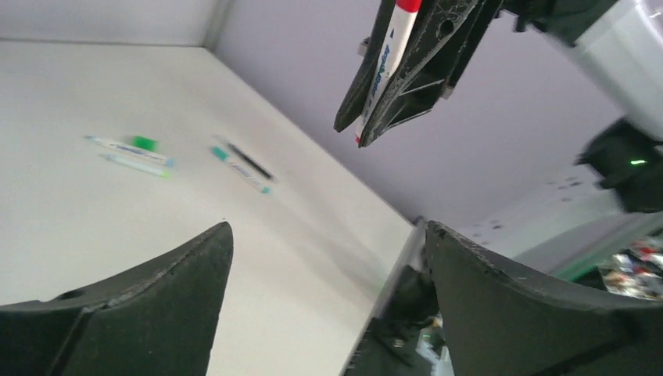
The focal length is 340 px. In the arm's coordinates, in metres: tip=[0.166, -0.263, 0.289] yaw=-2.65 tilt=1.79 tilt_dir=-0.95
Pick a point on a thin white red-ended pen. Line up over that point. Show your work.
Thin white red-ended pen: at (401, 31)
Going straight down, the gripper lands: below the image
Offset right in the image ≈ 0.002 m
Offset up in the image ≈ 0.091 m
Image right, in the arm's axes = (cos(yaw), sin(yaw)) = (cos(-2.65), sin(-2.65)) = (-0.882, -0.472)
Image up, in the arm's axes = (-sin(yaw), cos(yaw)) = (0.472, -0.882)
Move = offset right × image right + offset up × image up = 0.002 × (-0.882, -0.472) + 0.091 × (0.472, -0.882) = (0.041, -0.081) m
New position = tip + move = (0.166, -0.263) + (0.041, -0.081) = (0.207, -0.344) m
Length of the move = √(0.041² + (-0.081)²) = 0.091 m
Lined up before the move (within 0.02 m)? 0.091 ≥ 0.02, so no
